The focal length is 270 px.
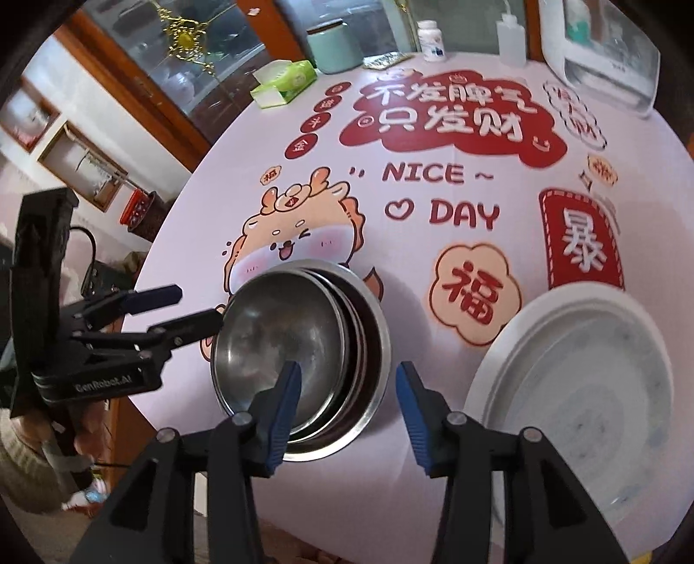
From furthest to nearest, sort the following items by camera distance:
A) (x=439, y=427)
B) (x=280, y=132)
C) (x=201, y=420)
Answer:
(x=280, y=132)
(x=201, y=420)
(x=439, y=427)

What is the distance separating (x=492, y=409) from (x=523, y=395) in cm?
2.6

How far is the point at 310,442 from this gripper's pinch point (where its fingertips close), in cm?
6.8

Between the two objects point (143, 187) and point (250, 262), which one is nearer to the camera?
point (250, 262)

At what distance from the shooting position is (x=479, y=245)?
21.6 centimetres

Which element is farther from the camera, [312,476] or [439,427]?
[312,476]

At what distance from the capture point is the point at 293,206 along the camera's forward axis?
0.310m

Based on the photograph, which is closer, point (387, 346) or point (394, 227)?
point (387, 346)

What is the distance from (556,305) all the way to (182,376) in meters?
0.402

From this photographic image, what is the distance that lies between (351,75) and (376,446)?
0.659m

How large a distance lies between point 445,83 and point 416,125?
0.157m

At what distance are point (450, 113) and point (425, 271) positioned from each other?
0.263m

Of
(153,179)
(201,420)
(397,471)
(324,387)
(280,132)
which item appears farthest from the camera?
(153,179)

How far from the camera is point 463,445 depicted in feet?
0.207

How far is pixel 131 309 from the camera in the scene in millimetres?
167

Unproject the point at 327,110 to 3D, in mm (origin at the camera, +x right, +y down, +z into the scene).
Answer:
(-37, -334, 385)

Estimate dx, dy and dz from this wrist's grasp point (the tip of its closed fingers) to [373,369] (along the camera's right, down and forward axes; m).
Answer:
(0.014, 0.006, 0.026)

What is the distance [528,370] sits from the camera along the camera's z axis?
161 millimetres

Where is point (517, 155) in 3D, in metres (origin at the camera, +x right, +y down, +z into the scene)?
(0.201, -0.171, 0.234)

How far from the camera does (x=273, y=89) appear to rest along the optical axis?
1.384 ft

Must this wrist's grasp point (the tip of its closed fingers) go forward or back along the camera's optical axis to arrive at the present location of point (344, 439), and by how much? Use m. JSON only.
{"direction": "forward", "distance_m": 0.019}

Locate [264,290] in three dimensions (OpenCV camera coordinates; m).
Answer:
(-0.057, -0.005, 0.175)

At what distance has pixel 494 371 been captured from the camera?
0.531 ft

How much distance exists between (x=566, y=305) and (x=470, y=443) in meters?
0.166

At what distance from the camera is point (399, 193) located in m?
0.265

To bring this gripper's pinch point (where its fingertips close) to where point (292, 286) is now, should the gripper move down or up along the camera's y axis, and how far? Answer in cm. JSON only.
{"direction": "up", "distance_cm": 4.4}

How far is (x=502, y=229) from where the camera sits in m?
0.213
